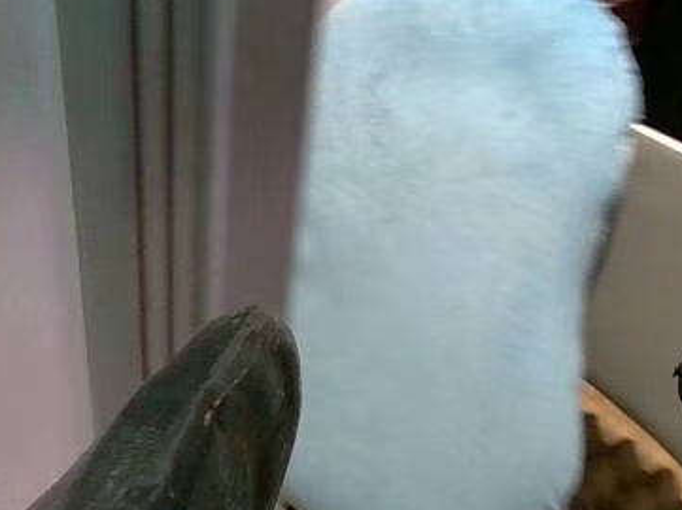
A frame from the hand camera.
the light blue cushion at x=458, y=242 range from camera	48.2 centimetres.
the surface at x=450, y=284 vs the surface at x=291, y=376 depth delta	38.3 centimetres.
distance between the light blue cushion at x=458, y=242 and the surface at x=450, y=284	2.7 centimetres.
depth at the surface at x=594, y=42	45.9 centimetres.
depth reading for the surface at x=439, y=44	50.1 centimetres.
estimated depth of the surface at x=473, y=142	48.0 centimetres.
